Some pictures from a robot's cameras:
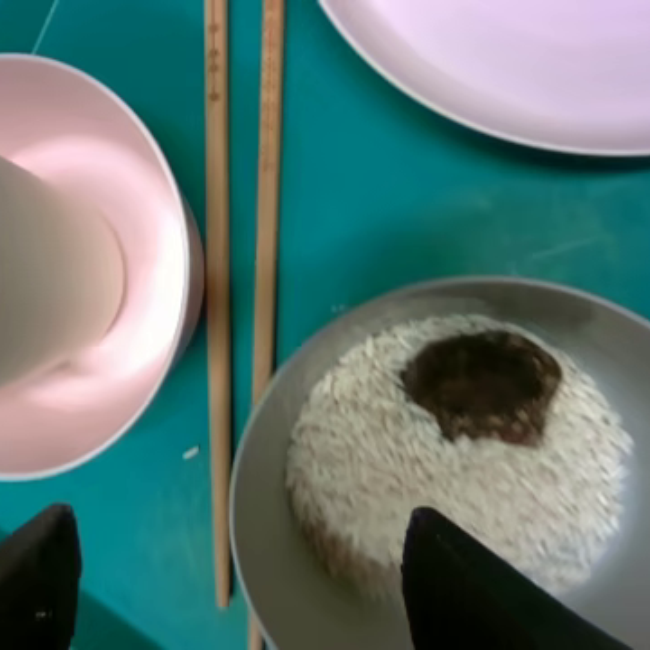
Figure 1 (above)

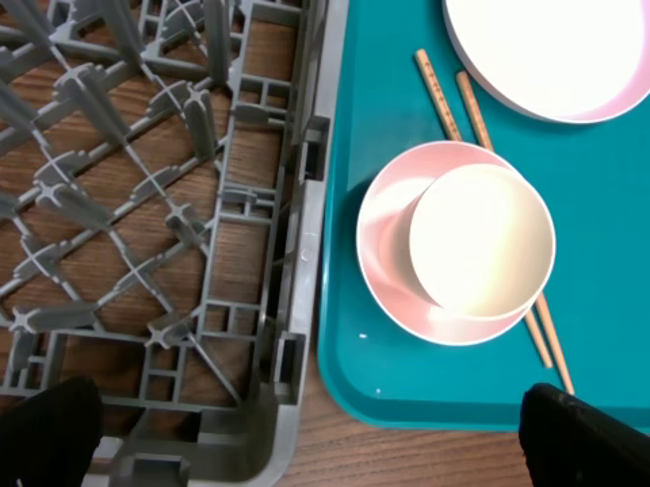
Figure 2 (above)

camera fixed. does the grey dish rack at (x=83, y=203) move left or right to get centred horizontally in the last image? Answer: right
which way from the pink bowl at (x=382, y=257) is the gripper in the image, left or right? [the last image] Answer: left
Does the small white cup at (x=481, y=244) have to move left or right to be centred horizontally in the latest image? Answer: left
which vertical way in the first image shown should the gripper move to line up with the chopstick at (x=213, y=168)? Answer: up
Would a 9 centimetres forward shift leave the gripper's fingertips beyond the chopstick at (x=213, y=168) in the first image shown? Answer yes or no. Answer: no
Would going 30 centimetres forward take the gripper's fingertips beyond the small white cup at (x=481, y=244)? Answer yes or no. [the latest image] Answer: yes
